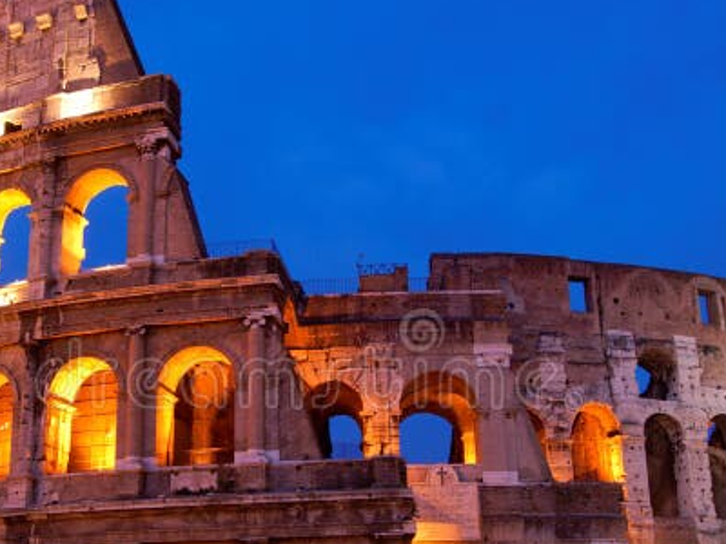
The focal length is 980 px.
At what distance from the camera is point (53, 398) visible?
20.0 m

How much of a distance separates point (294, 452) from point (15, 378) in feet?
20.4

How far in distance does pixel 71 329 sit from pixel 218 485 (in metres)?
4.68

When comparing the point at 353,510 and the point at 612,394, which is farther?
the point at 612,394

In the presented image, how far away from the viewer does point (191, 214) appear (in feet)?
70.2

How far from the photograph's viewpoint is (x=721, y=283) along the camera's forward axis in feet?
91.8

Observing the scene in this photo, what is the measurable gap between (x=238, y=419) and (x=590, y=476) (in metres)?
10.8

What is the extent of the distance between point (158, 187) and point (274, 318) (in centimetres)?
414

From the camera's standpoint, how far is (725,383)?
2689cm

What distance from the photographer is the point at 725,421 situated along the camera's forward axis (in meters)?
27.0

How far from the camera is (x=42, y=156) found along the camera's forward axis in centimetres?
2174

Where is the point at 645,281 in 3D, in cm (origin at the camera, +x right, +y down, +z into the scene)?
(753, 31, 2671)

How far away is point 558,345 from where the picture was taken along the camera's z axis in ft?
82.2

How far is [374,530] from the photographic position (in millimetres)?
17630

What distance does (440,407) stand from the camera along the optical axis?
25.7 metres

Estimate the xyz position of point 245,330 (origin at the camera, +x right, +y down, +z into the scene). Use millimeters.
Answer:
(-2362, 1193, 19557)

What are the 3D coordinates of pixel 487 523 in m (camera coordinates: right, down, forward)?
(2.69, 5.44, 20.93)

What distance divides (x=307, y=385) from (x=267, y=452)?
12.6ft

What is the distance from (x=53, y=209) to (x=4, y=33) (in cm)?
539
